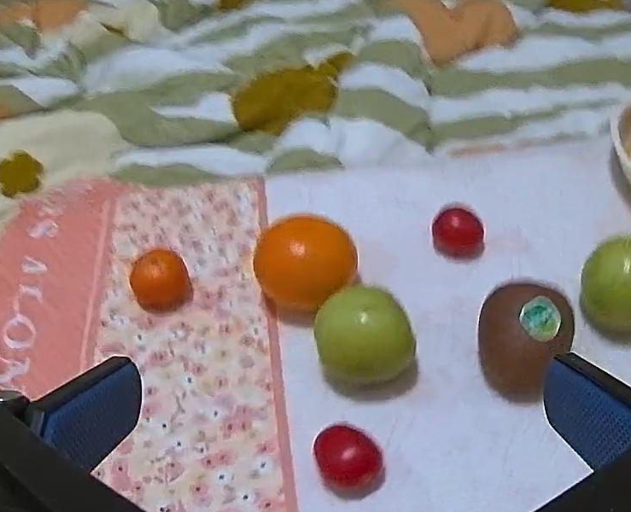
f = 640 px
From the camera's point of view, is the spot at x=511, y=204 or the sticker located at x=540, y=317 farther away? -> The spot at x=511, y=204 is further.
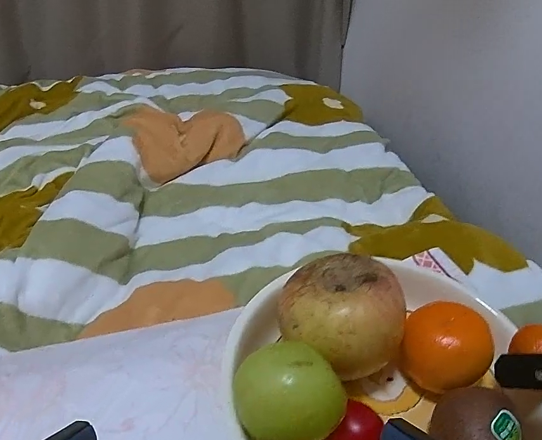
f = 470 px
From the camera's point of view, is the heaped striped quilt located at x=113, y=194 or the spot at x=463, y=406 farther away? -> The heaped striped quilt located at x=113, y=194 is further.
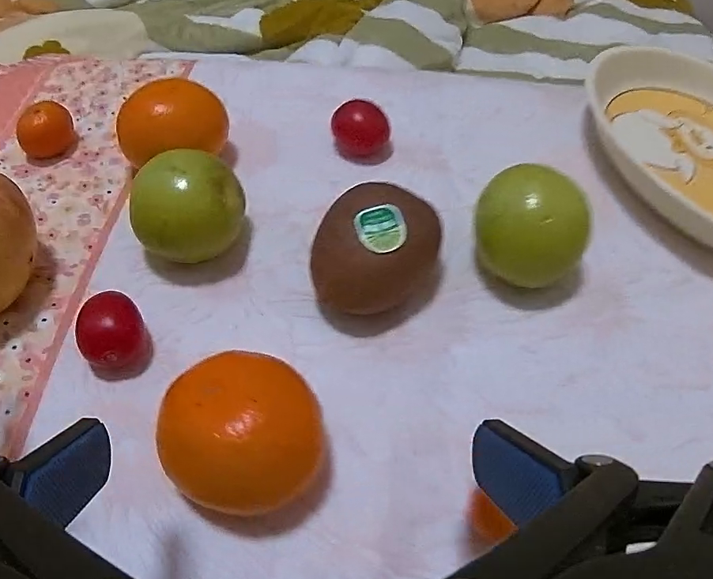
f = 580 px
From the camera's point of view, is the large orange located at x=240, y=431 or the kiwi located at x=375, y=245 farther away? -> The kiwi is further.
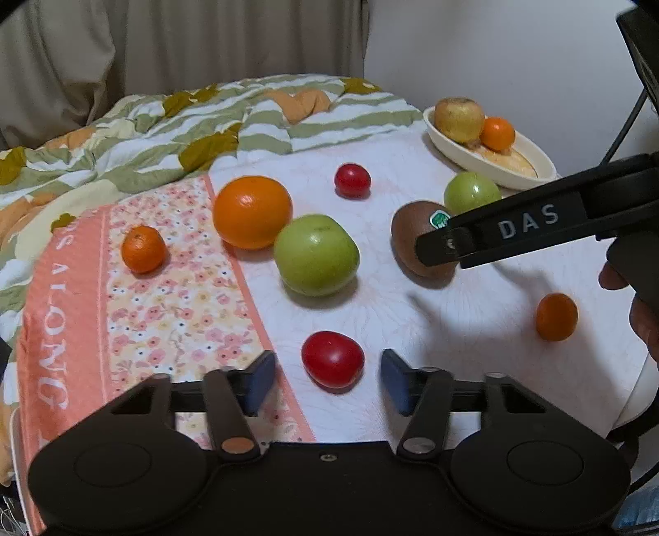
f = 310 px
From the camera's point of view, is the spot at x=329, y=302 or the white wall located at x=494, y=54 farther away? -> The white wall located at x=494, y=54 is further.
